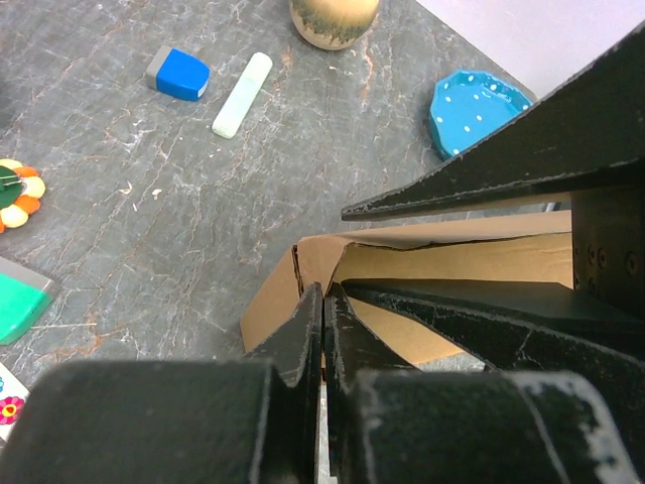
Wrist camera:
The camera sees pixel (332,94) at a depth of 18 inches.
Between pixel (329,162) and pixel (466,82), the lens is nearest to pixel (329,162).
Measured from the camera, pixel (499,113) is 21 inches away.
The distance between the lens and pixel (578,452) is 1 inch.
Between pixel (564,144) and pixel (600,434), the one more in the foreground is pixel (600,434).
Pixel (466,82) lies at a distance from pixel (578,452) of about 23 inches.
The distance from pixel (600,434) to pixel (499,113) is 23 inches.
